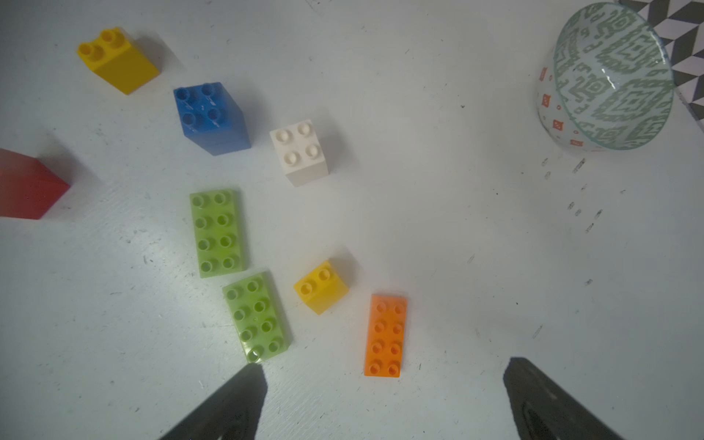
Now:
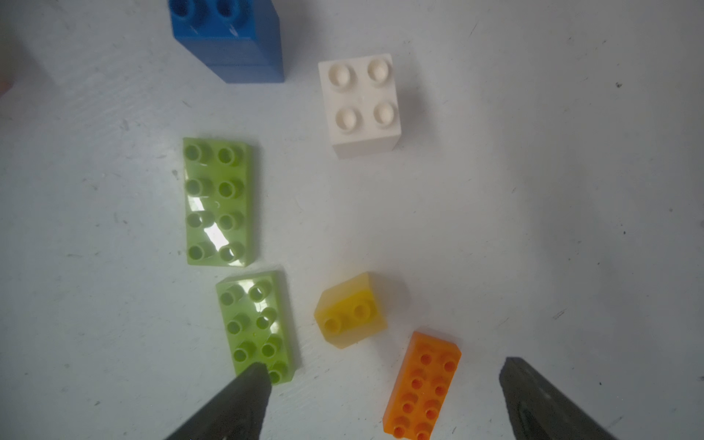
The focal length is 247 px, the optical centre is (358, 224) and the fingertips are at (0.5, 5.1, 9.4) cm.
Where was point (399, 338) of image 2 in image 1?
[362, 302]
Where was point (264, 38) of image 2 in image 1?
[236, 124]
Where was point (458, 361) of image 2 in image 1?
[405, 306]
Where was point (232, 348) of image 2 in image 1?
[239, 331]
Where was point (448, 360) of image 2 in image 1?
[396, 305]
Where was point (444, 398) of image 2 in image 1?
[403, 337]
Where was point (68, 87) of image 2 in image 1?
[108, 180]
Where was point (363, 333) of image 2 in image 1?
[330, 296]
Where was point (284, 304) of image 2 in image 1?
[273, 294]
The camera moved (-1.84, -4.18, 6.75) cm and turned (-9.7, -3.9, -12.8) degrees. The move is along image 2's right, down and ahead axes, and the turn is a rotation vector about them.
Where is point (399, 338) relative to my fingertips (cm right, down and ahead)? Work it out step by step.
Same point in image 1: (362, 302)
Lens distortion: small
Without the rotation = (362, 302) rotated by (9.7, 3.9, 12.8) degrees = (366, 259)
Disparity in y = 259 - 338 = -79 px
Pixels from centre = 259 - 224 = 35 px
Depth = (focal length * move down - pixels from centre * move ahead) / disparity = (247 * (-4.18) - 35 * 6.75) / (-79) = (-1032.46 - 236.25) / (-79) = -1268.71 / (-79) = 16.1 cm
Right of the camera: about 2.7 cm
Down from the camera: about 6.9 cm
Offset = (right, down, depth) - fingertips = (2.7, 6.9, 16.1) - (0.5, 5.1, 9.4) = (2.2, 1.8, 6.7) cm
Between the fingers? no
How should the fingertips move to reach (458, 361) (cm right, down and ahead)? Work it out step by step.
Same point in image 1: (405, 306)
Lens distortion: small
Without the rotation = (405, 306) rotated by (9.7, 3.9, 12.8) degrees = (406, 272)
Disparity in y = 272 - 361 = -89 px
Pixels from centre = 272 - 224 = 48 px
Depth = (focal length * move down - pixels from centre * move ahead) / disparity = (247 * (-4.18) - 48 * 6.75) / (-89) = (-1032.46 - 324) / (-89) = -1356.46 / (-89) = 15.2 cm
Right of the camera: about 6.2 cm
Down from the camera: about 7.8 cm
Offset = (right, down, depth) - fingertips = (6.2, 7.8, 15.2) - (0.5, 5.1, 9.4) = (5.7, 2.7, 5.8) cm
Between the fingers? no
